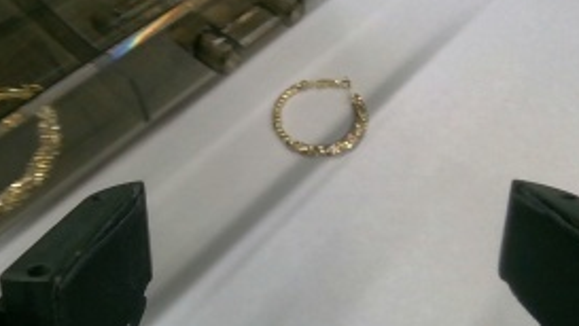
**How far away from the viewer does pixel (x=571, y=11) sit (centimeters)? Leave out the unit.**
25

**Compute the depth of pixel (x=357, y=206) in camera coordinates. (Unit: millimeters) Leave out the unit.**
191

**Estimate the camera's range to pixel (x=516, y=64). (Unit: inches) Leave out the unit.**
9

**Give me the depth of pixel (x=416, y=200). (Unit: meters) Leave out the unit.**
0.19

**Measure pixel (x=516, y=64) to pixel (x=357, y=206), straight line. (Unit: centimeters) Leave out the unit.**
12

